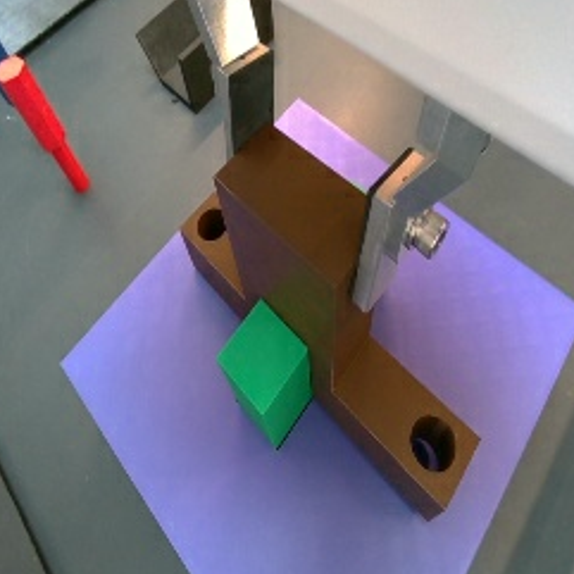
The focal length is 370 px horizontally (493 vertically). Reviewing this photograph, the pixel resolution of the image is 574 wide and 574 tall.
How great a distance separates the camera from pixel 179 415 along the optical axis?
0.216 m

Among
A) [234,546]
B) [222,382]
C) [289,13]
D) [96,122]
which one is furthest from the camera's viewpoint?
[289,13]

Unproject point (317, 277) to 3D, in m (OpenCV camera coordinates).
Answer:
(0.011, -0.002, 0.133)

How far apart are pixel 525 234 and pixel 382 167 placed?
0.437 feet

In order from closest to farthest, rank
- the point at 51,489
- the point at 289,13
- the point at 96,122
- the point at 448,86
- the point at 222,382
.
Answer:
the point at 448,86
the point at 222,382
the point at 51,489
the point at 96,122
the point at 289,13

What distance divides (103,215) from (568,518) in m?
0.397

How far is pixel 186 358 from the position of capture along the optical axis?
0.229 meters

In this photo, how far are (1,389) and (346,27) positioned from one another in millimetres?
337

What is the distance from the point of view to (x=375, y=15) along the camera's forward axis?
0.068 meters

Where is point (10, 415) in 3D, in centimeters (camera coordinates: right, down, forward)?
(-21.3, 7.5, 28.1)

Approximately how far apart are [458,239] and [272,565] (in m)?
0.186

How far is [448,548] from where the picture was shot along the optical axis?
0.594 feet

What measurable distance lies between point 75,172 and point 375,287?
32.4 cm

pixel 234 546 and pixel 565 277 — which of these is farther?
pixel 565 277

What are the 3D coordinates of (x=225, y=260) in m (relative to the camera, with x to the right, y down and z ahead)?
(-0.038, -0.012, 0.230)

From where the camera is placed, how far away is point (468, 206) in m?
0.320

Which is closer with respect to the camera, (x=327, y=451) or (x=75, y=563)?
(x=327, y=451)

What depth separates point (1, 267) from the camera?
33.4cm

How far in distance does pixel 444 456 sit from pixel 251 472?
10.1cm

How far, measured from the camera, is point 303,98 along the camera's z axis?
0.385 meters

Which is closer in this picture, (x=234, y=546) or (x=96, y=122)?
(x=234, y=546)

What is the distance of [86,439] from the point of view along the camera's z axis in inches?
10.60

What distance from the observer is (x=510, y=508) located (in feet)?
0.762
